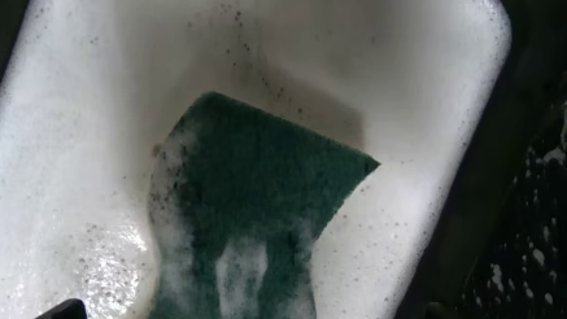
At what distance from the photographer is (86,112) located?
0.517 feet

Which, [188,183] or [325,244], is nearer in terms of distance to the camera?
[188,183]

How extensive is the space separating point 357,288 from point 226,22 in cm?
12.2

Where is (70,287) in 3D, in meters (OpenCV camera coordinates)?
(-0.086, 0.051, 0.162)

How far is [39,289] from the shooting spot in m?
0.160

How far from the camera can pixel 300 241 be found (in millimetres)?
152

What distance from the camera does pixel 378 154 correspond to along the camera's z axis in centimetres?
17.7

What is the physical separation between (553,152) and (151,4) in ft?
0.602

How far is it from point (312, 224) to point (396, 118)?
60 millimetres

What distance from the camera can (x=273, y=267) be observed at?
151mm

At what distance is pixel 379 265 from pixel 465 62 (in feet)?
0.300

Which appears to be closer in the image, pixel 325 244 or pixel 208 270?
pixel 208 270

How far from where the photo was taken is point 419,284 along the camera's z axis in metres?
0.185

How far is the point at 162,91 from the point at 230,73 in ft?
0.089

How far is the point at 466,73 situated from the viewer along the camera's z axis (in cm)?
18.1

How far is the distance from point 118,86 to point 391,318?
14.9cm

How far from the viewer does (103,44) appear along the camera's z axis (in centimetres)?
15.7

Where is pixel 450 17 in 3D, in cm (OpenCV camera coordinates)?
(6.7, -5.7, 17.8)

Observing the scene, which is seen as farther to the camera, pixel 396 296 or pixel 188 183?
pixel 396 296

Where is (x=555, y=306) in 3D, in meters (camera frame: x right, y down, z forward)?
(0.129, 0.070, 0.205)

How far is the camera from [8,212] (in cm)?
15.6
